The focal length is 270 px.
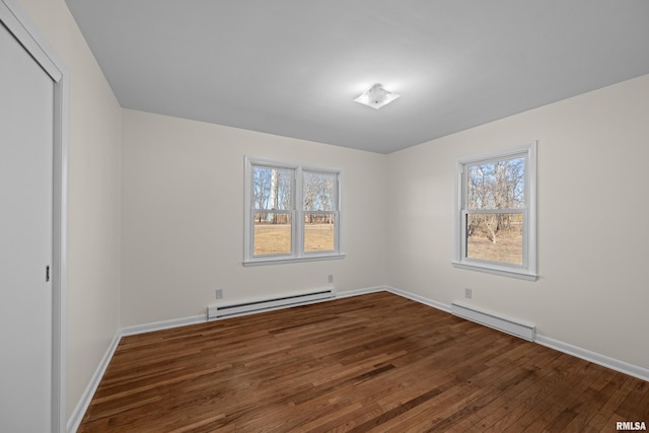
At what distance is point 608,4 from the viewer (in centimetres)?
156

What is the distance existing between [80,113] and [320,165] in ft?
9.90

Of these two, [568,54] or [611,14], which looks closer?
[611,14]

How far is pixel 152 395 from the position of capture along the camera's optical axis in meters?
2.01

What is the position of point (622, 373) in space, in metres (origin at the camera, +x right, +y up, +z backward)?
(2.60, -1.37, -2.33)

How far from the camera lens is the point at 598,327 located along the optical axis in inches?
99.4

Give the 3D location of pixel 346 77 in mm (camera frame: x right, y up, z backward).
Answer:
(195, 1245, -2396)

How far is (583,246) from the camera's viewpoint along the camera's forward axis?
2.63 meters

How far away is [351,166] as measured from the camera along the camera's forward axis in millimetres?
4695

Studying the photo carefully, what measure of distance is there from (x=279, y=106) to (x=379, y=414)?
2.98 m

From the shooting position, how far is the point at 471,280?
3633 millimetres

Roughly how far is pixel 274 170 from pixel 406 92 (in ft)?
7.21

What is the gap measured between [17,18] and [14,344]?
1398mm

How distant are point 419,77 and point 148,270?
3.57 meters

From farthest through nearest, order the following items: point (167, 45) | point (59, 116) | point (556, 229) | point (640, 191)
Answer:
point (556, 229), point (640, 191), point (167, 45), point (59, 116)

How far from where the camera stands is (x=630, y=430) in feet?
5.63

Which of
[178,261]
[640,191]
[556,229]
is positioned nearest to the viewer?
[640,191]

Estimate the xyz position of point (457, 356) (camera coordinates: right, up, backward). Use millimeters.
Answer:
(1312, -1377, -2631)

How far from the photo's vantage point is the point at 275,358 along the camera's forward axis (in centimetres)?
257

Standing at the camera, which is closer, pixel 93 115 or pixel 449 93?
pixel 93 115

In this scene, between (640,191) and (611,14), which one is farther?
(640,191)

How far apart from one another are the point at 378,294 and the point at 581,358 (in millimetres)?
2637

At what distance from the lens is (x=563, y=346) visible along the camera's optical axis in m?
2.73
